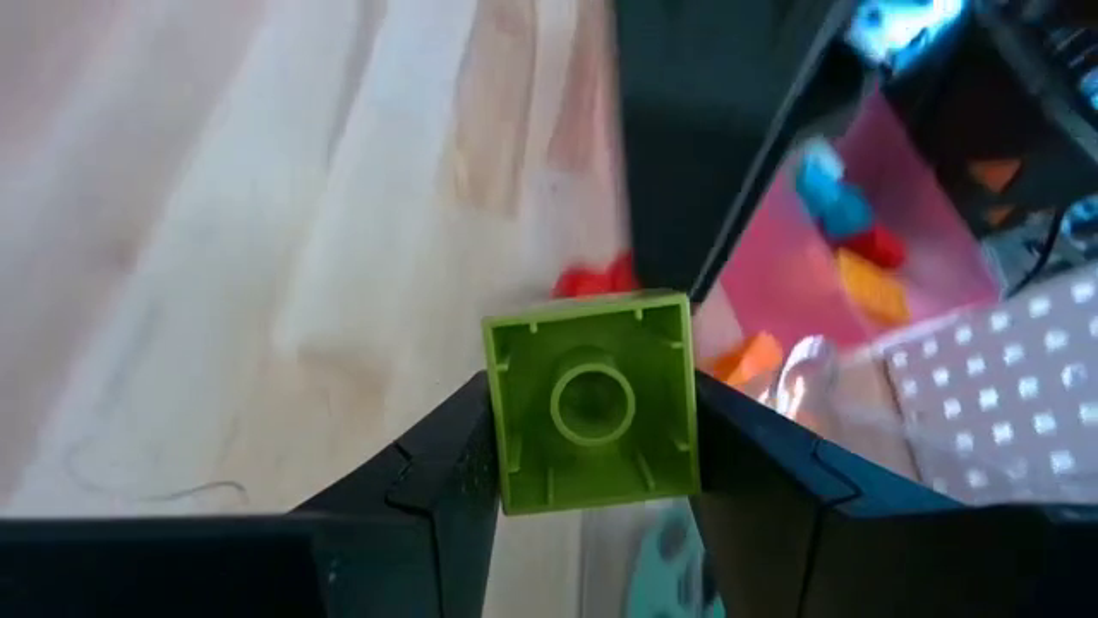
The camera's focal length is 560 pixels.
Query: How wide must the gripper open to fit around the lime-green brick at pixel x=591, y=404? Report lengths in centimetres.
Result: It's about 3.2 cm across.
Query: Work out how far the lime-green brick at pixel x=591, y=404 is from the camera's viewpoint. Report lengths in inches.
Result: 3.7 in from the camera.
